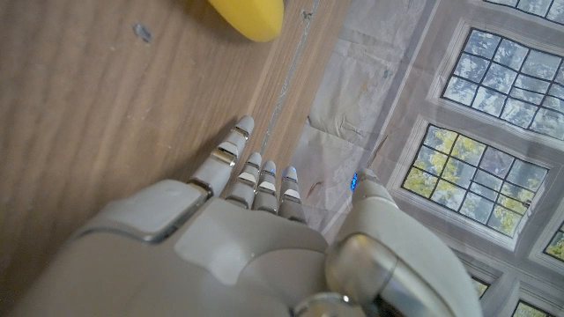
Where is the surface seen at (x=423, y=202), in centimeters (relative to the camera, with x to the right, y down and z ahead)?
(33.8, 8.3, 47.9)

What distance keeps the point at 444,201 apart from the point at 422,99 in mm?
236

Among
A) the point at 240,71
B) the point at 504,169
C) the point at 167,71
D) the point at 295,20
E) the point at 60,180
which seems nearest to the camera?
the point at 60,180

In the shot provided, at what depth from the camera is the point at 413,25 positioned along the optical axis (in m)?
0.49

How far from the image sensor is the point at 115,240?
2.04 inches

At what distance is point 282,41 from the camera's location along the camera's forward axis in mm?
220

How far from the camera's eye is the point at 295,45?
263mm

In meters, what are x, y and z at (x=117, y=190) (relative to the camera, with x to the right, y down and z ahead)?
(-0.086, 0.012, 0.100)

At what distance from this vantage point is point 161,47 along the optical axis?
0.311 ft

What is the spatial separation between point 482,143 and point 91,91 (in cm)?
66.1

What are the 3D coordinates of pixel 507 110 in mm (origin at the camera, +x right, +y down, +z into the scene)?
(513, -118, 454)

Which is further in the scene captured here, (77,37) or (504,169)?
(504,169)

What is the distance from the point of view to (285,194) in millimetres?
135

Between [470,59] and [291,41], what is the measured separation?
496 mm

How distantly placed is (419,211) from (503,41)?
0.41 m

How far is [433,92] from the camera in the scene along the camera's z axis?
48.0cm

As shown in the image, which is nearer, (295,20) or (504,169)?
(295,20)

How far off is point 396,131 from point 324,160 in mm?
189

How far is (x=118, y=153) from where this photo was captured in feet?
0.31

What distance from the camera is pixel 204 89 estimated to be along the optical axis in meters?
0.13

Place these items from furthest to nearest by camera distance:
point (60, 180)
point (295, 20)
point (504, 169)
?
1. point (504, 169)
2. point (295, 20)
3. point (60, 180)

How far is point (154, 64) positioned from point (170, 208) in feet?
0.23

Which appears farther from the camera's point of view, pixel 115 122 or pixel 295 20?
pixel 295 20
